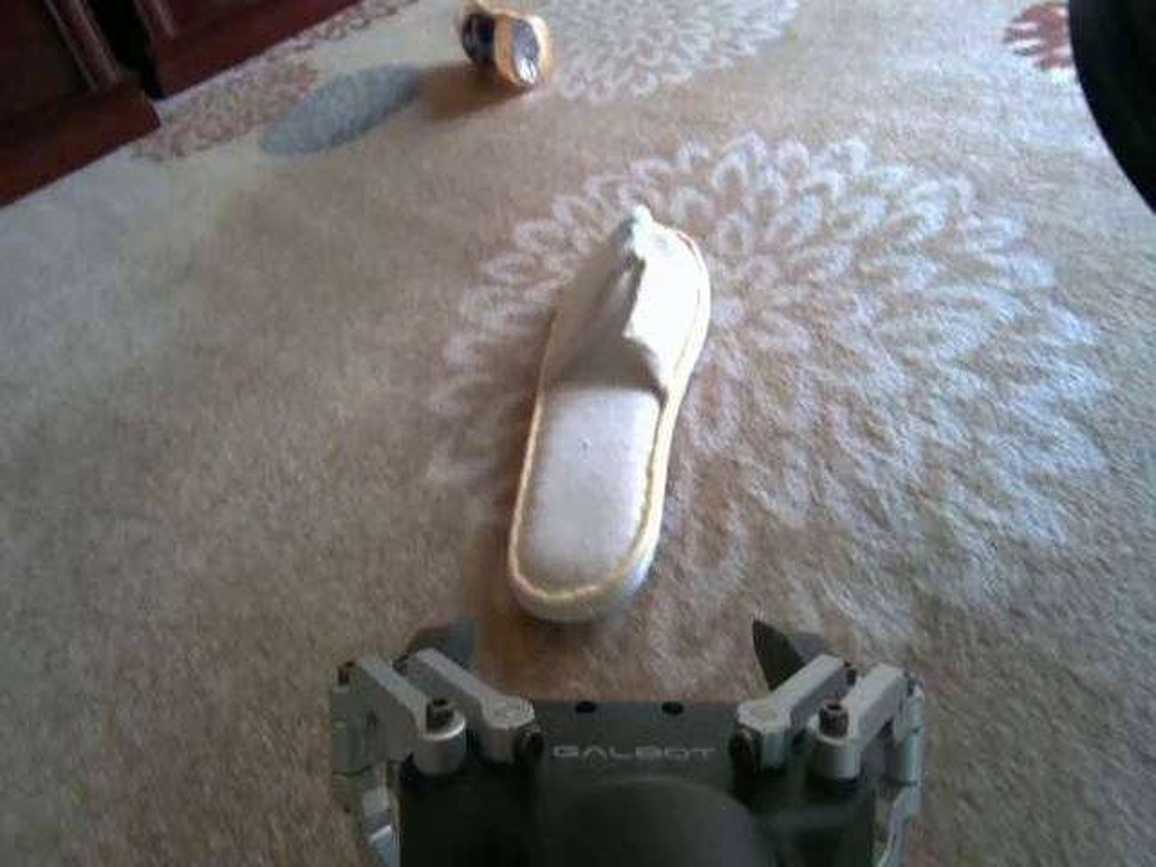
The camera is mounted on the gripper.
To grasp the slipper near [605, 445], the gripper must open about nine centimetres.
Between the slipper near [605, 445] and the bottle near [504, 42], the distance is fifty-five centimetres.
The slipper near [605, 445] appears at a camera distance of thirty-three centimetres.
